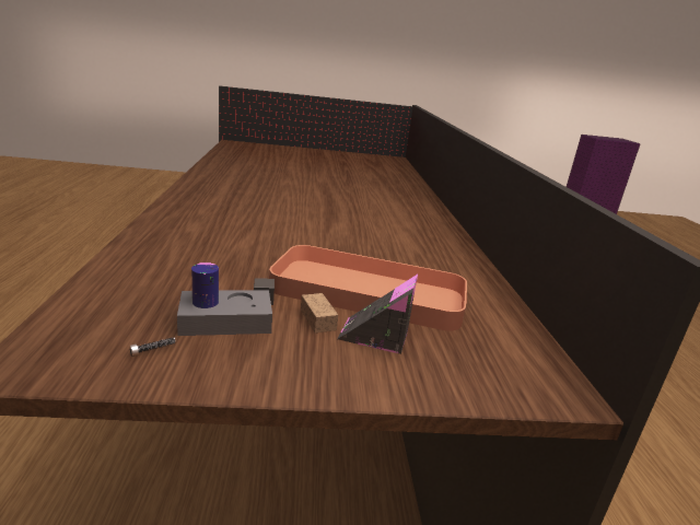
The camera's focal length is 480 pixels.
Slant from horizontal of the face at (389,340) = 90°
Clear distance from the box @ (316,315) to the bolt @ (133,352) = 20.3 centimeters
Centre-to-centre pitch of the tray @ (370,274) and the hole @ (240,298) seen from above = 24.9 centimeters
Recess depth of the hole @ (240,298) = 0.6 centimeters
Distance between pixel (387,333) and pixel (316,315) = 11.3 centimeters
